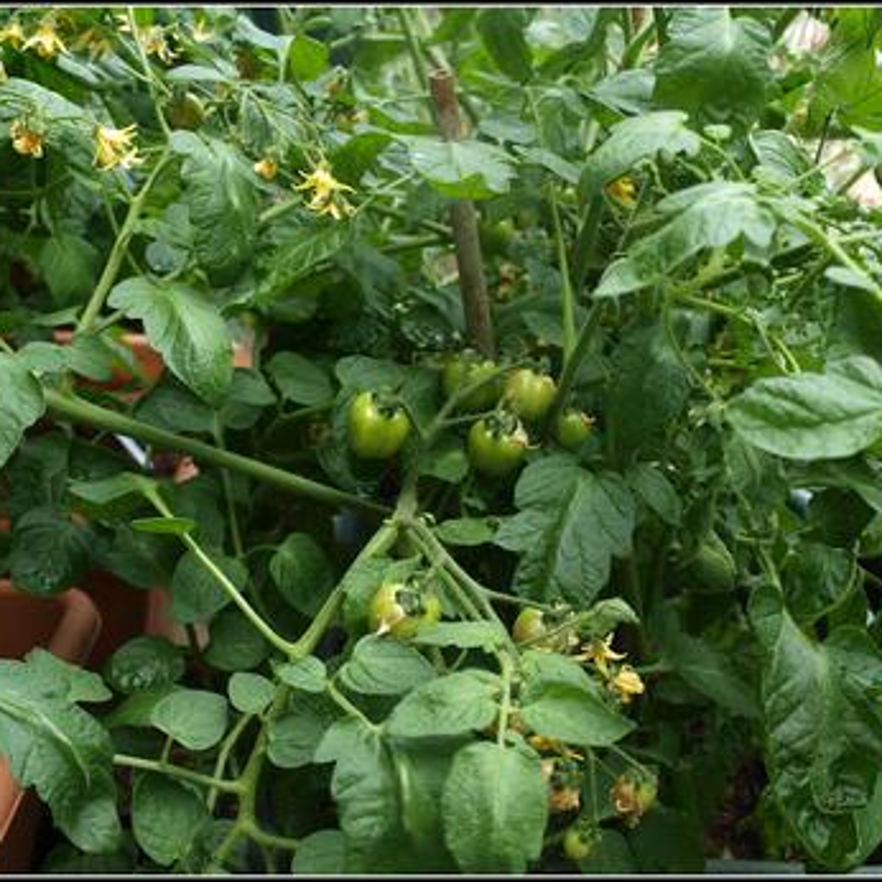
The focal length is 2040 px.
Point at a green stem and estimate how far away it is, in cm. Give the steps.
Location: (202, 452)
Edges: (47, 398), (386, 513)
Size in pixels = √((386 − 47)² + (513 − 398)²) = 358 px
True size ≈ 16.6 cm
Depth = focal length × true size ÷ size in pixels = 2040 × 16.6 ÷ 358 = 94.6 cm
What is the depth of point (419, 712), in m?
0.755
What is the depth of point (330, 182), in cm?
93.1
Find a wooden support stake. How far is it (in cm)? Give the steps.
Location: (465, 225)
Edges: (439, 70), (485, 355)
Size in pixels = √((485 − 439)² + (355 − 70)²) = 289 px
True size ≈ 14.1 cm
Depth = focal length × true size ÷ size in pixels = 2040 × 14.1 ÷ 289 = 99.5 cm
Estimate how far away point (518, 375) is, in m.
0.958
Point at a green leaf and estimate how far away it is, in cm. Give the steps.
Location: (822, 737)
Edges: (773, 590), (857, 860)
Size in pixels = √((857 − 773)² + (860 − 590)²) = 283 px
True size ≈ 11.7 cm
Depth = focal length × true size ÷ size in pixels = 2040 × 11.7 ÷ 283 = 84.3 cm
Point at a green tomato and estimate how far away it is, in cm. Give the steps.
Location: (401, 610)
Edges: (368, 613), (439, 605)
Size in pixels = √((439 − 368)² + (613 − 605)²) = 71 px
True size ≈ 2.9 cm
Depth = focal length × true size ÷ size in pixels = 2040 × 2.9 ÷ 71 = 83.3 cm
